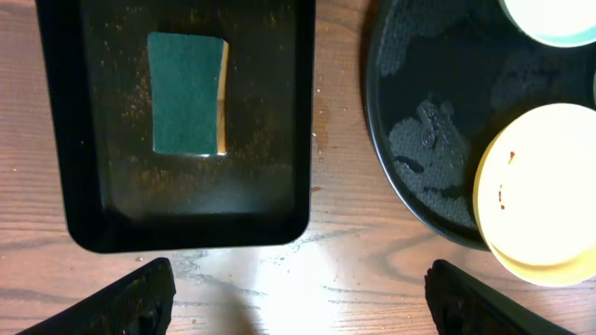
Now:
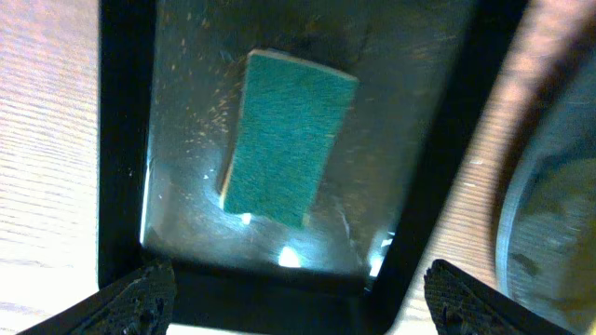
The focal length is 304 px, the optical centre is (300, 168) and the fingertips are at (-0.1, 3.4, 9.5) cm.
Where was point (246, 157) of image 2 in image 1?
[162, 107]
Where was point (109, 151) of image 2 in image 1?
[64, 131]
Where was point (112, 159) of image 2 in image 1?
[66, 136]
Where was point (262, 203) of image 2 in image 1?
[183, 141]
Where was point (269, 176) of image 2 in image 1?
[183, 120]
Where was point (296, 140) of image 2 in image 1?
[194, 90]
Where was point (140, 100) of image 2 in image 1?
[80, 90]
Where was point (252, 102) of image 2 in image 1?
[157, 67]
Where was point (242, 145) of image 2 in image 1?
[157, 99]
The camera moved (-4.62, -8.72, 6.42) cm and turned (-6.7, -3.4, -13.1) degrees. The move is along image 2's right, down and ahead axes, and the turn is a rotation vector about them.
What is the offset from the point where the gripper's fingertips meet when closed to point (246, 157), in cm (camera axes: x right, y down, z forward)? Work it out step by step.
Match in image 1: (162, 107)
Lens distortion: small
Without the rotation = (162, 107) rotated by (6.7, 3.4, 13.1) degrees = (200, 43)
Shift in y = 43 - 157 = -114 px
Pixels from centre = 43 - 168 = -125 px
Depth = (focal length * move down - pixels from centre * move ahead) / shift = (304 * (-8.72) - (-125) * 6.42) / (-114) = (-2650.88 - (-802.5)) / (-114) = -1848.38 / (-114) = 16.2 cm
Right of the camera = (x - centre x) * depth / focal length = (246 - 300) * 16.2 / 304 = -2.9 cm
Down from the camera = (y - centre y) * depth / focal length = (157 - 168) * 16.2 / 304 = -0.6 cm
From the fingertips = (right, down, depth) - fingertips = (-2.9, -0.6, 16.2) - (-0.1, 3.4, 9.5) = (-2.8, -4.0, 6.7) cm
Between the fingers? no
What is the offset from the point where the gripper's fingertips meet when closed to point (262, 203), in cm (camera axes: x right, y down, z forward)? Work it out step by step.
Match in image 1: (183, 141)
Lens distortion: small
Without the rotation = (183, 141) rotated by (6.7, 3.4, 13.1) degrees = (214, 82)
Shift in y = 82 - 203 = -121 px
Pixels from centre = 82 - 168 = -86 px
Depth = (focal length * move down - pixels from centre * move ahead) / shift = (304 * (-8.72) - (-86) * 6.42) / (-121) = (-2650.88 - (-552.12)) / (-121) = -2098.76 / (-121) = 17.3 cm
Right of the camera = (x - centre x) * depth / focal length = (262 - 300) * 17.3 / 304 = -2.2 cm
Down from the camera = (y - centre y) * depth / focal length = (203 - 168) * 17.3 / 304 = 2.0 cm
From the fingertips = (right, down, depth) - fingertips = (-2.2, 2.0, 17.3) - (-0.1, 3.4, 9.5) = (-2.1, -1.4, 7.8) cm
Between the fingers? no
